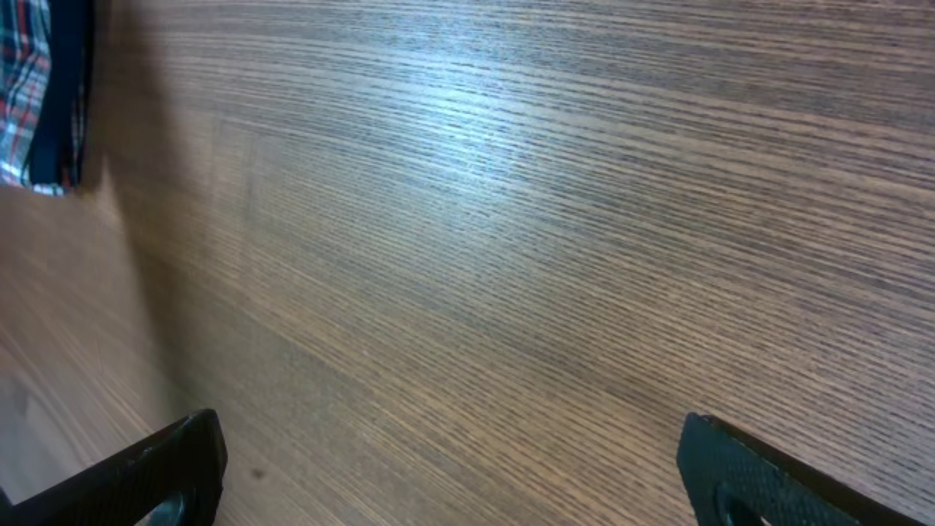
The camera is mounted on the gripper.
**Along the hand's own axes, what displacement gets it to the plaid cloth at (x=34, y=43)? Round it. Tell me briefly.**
Move 31 cm to the left, 7 cm up and 30 cm forward.

